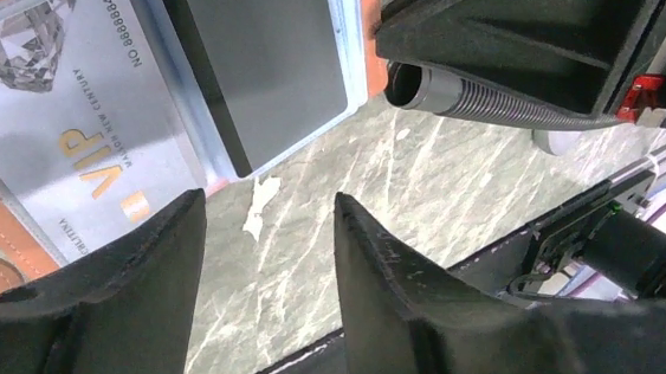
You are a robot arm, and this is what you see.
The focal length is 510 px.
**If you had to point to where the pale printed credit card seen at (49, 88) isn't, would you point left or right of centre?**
right

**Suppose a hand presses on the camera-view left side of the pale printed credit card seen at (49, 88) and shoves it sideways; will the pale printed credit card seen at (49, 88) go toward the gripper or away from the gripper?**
toward the gripper

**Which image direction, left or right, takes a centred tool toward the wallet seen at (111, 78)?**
left

